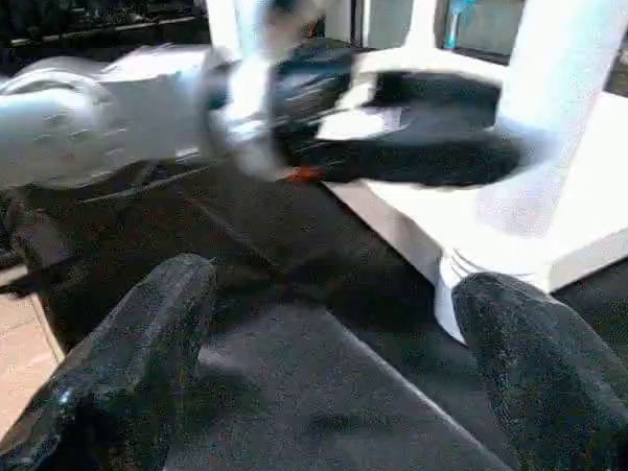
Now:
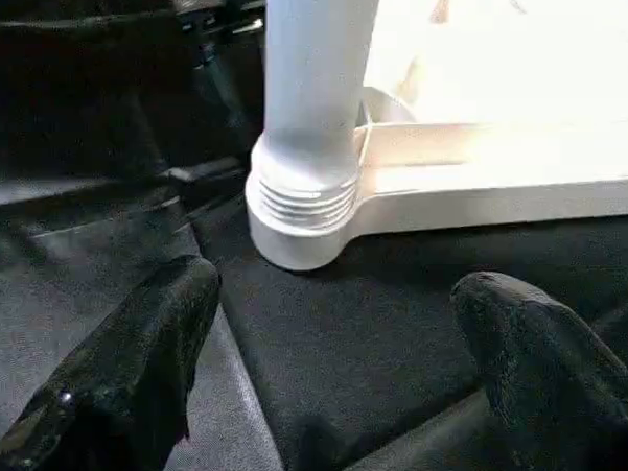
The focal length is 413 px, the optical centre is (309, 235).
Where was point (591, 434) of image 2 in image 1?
on the gripper
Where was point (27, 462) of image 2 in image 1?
on the gripper
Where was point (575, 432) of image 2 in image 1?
on the gripper
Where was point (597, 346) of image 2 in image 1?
on the gripper
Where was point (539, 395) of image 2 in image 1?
on the gripper
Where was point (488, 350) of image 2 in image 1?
on the gripper
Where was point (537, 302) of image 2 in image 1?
on the gripper
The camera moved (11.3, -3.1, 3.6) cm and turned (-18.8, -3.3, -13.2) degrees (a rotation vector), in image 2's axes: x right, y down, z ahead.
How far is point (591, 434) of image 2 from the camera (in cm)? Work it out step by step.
In image 1: it moves with the camera, so can't triangulate
Estimated depth ≈ 6.1 cm
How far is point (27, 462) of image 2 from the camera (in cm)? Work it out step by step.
In image 1: it moves with the camera, so can't triangulate
Estimated depth ≈ 4.9 cm
